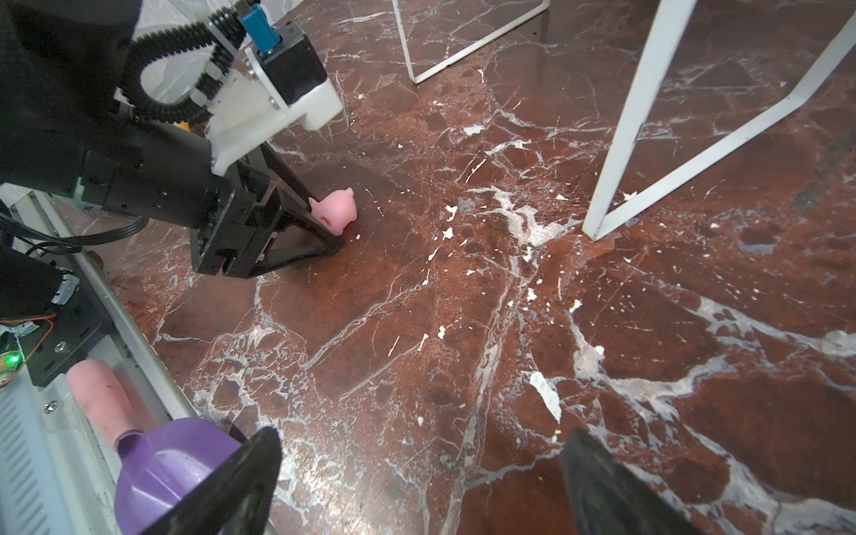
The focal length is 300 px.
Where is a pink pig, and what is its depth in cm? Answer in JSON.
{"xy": [334, 210], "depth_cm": 27.2}
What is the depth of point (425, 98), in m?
0.36
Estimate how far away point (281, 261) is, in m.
0.24
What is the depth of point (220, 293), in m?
0.28
